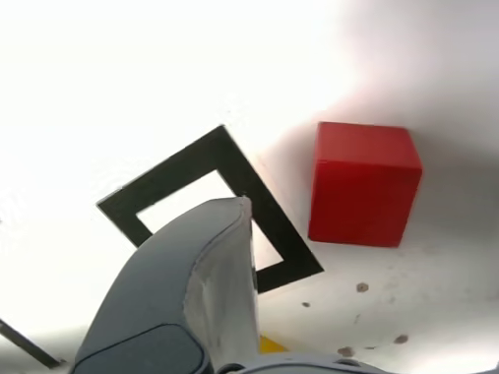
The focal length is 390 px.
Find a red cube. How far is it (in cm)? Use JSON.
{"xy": [367, 166], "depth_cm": 14.7}
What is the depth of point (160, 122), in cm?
19.3
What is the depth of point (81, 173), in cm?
21.9
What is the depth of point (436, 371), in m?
0.275
